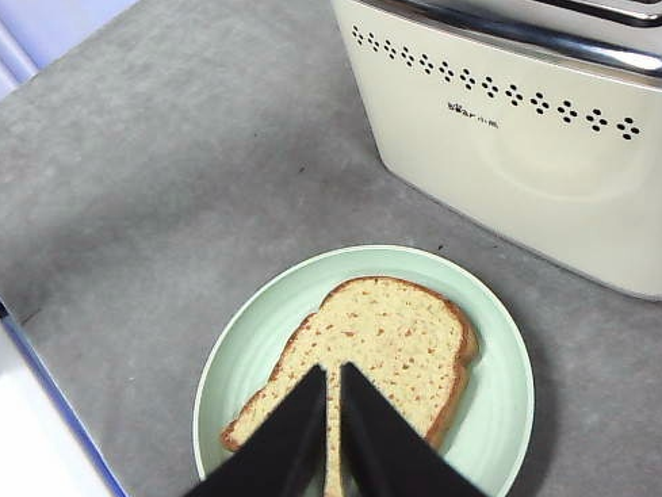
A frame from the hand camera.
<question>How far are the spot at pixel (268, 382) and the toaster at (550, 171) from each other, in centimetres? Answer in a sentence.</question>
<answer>The distance separating the spot at pixel (268, 382) and the toaster at (550, 171) is roughly 20.7 cm.</answer>
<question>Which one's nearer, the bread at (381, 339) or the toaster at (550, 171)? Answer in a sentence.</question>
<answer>From the camera's viewpoint, the closer of the bread at (381, 339) and the toaster at (550, 171) is the toaster.</answer>
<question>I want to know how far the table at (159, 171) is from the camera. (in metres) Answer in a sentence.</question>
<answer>The table at (159, 171) has a depth from the camera of 0.563 m.</answer>
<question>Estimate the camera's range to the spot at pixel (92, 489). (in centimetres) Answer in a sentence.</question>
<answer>The depth of the spot at pixel (92, 489) is 40.1 cm.</answer>
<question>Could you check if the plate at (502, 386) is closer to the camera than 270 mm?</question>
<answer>No.</answer>
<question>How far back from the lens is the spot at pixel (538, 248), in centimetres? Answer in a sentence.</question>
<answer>Seen from the camera, the spot at pixel (538, 248) lies at a depth of 37.3 cm.</answer>
